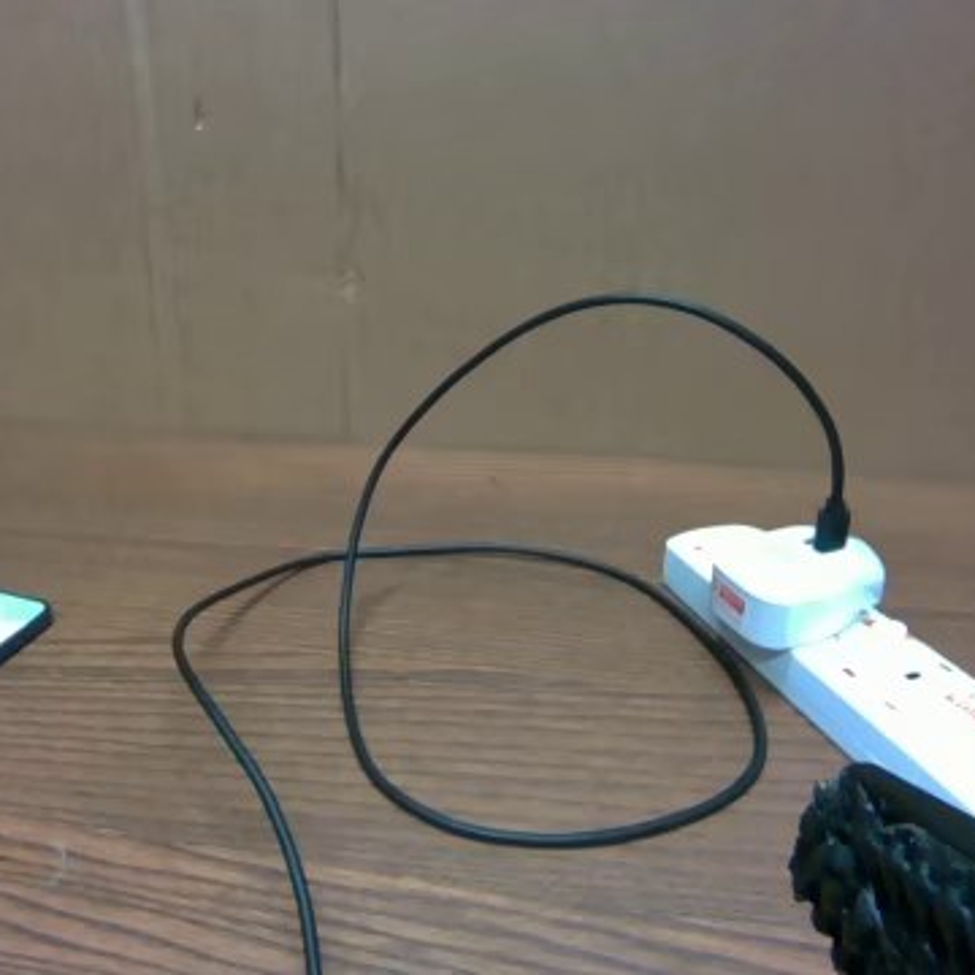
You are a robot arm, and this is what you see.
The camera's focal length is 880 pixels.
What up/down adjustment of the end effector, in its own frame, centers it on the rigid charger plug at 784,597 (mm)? Go 123 mm down.
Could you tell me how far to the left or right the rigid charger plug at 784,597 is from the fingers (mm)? It comes to 158 mm right.
